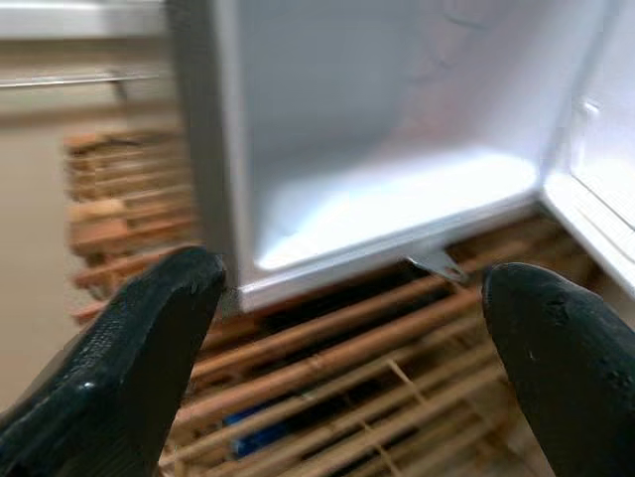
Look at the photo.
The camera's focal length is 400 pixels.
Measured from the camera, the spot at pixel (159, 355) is 0.068 meters away.
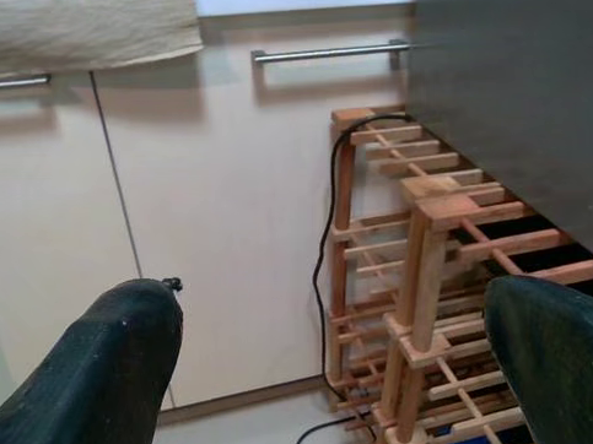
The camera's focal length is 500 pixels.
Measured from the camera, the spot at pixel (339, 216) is 0.731 meters away.
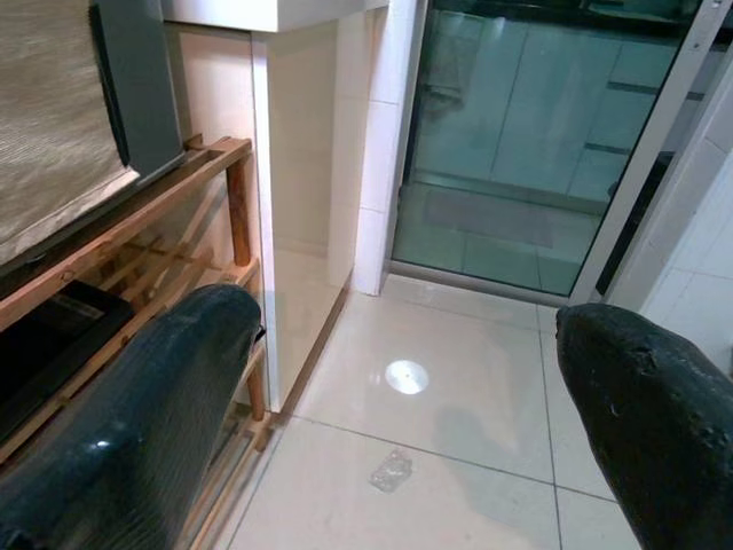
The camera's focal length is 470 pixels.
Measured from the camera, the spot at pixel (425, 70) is 1.138 meters away.
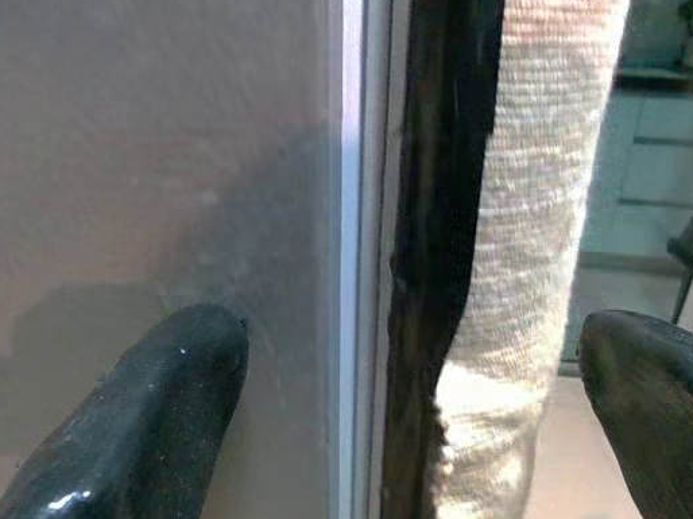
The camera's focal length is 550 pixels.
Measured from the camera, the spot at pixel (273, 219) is 0.095 meters away.
